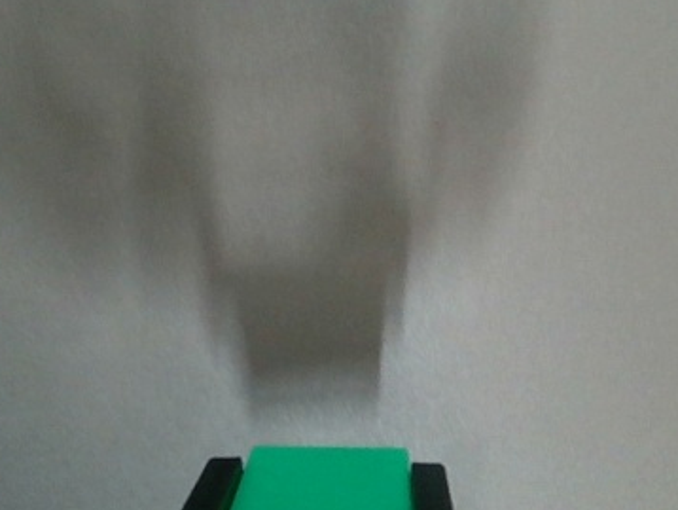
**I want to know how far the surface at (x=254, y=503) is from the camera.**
The depth is 13.5 cm.

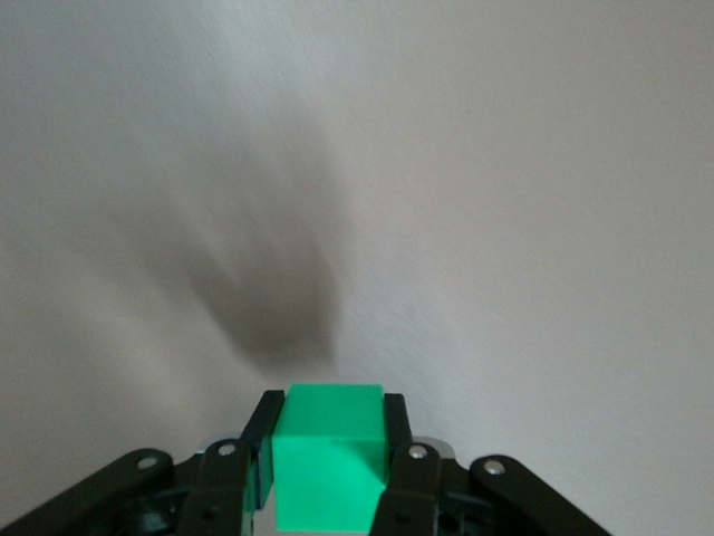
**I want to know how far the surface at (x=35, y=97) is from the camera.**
The depth is 15.6 cm.

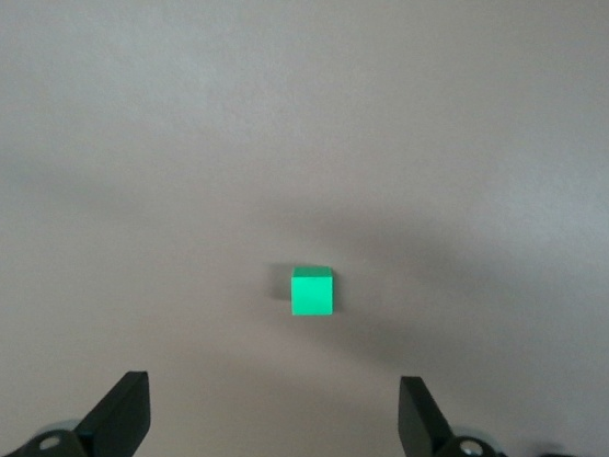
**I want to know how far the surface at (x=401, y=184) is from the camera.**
The depth is 37.7 cm.

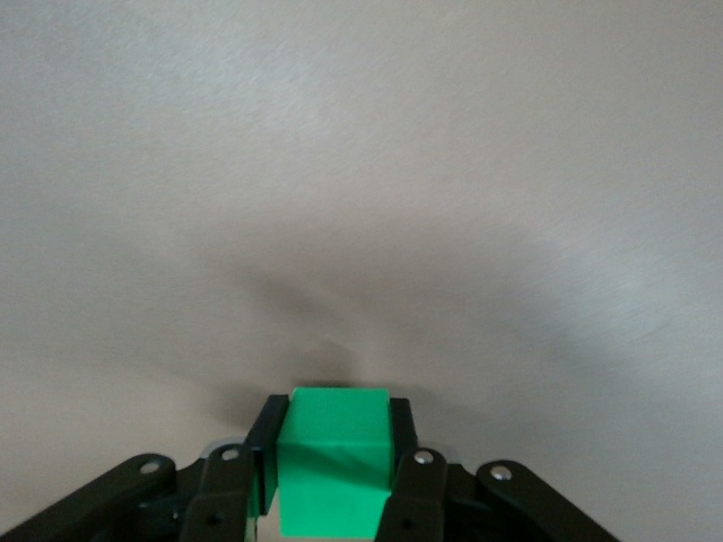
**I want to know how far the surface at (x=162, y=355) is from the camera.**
The depth is 16.4 cm.

